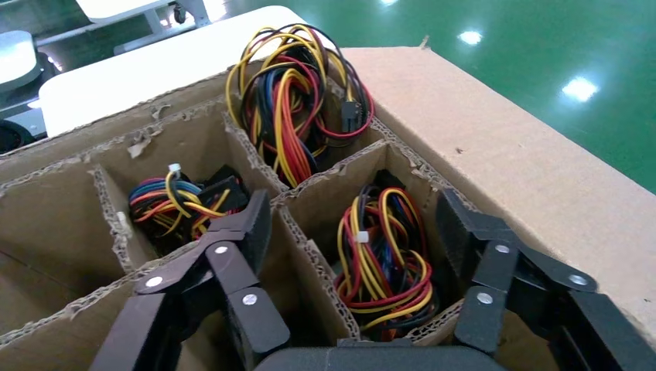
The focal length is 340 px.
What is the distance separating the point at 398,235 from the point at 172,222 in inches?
5.76

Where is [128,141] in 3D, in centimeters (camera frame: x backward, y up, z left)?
(-21.7, 3.1, 13.1)

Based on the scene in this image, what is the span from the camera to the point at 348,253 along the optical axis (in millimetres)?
169

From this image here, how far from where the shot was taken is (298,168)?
0.223 metres

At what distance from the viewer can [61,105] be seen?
0.651 meters

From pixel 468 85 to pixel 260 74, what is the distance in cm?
16.4

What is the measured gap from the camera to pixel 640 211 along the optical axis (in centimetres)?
19.0

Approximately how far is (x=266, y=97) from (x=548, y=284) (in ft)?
0.591

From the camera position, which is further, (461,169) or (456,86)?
(456,86)

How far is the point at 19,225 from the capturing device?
210 mm

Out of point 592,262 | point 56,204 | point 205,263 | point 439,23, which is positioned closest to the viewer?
point 205,263

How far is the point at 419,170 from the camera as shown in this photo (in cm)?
19.7

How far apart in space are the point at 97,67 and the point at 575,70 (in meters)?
1.986

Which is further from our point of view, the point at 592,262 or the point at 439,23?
the point at 439,23

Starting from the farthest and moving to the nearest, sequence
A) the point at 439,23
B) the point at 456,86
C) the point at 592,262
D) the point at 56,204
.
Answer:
1. the point at 439,23
2. the point at 456,86
3. the point at 56,204
4. the point at 592,262

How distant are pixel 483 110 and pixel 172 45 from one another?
0.753 meters

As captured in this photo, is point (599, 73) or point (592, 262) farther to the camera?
point (599, 73)

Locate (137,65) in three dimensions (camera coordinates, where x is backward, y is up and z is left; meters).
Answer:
(-0.721, 0.267, 0.418)

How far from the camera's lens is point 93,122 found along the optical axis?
0.684ft

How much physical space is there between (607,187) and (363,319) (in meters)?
0.167

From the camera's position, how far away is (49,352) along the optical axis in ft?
0.525

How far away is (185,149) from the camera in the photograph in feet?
0.792

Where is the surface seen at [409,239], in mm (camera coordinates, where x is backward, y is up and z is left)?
(-205, -31, -48)
